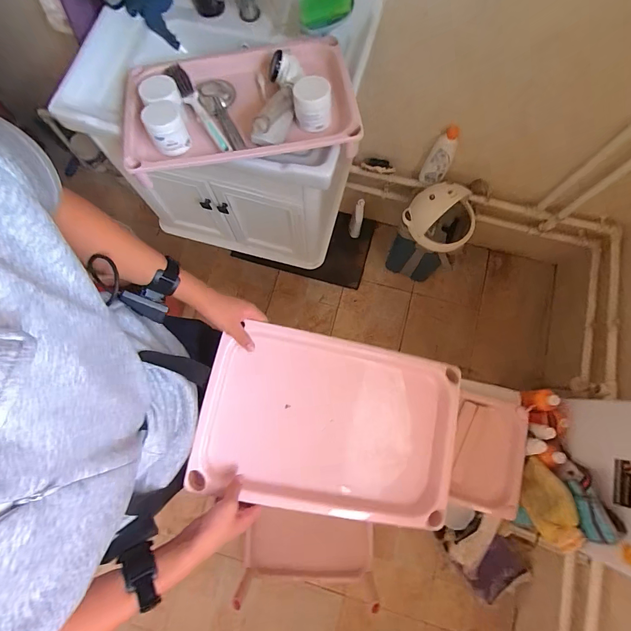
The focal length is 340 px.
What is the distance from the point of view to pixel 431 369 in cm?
62.4

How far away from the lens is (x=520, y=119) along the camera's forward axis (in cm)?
97.7

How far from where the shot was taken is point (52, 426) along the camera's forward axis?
0.222 metres

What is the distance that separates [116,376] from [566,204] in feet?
4.391

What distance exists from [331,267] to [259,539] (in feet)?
4.182

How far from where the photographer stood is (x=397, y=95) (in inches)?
37.90

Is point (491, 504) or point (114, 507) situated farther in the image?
point (491, 504)

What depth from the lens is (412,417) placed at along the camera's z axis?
635 millimetres

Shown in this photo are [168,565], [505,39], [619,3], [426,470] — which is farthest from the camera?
[505,39]

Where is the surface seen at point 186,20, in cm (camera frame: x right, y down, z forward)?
(-29.4, -67.3, 78.1)

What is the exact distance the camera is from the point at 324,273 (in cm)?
156.2

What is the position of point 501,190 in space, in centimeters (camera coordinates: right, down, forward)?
(63.3, -42.7, 116.6)

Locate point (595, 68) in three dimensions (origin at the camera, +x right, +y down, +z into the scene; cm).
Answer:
(65.8, -58.1, 80.4)

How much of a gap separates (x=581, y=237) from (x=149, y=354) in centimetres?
147.5

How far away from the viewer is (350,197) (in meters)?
1.376

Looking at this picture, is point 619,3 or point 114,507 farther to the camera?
point 619,3

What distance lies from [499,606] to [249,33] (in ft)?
6.147

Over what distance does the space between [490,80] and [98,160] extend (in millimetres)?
1528

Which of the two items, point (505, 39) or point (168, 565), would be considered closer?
point (168, 565)

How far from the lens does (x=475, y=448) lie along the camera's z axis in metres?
0.894

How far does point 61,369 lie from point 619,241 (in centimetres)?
152.8

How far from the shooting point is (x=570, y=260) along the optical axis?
4.663 feet

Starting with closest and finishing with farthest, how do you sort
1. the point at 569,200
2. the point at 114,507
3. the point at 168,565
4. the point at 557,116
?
the point at 114,507, the point at 168,565, the point at 557,116, the point at 569,200
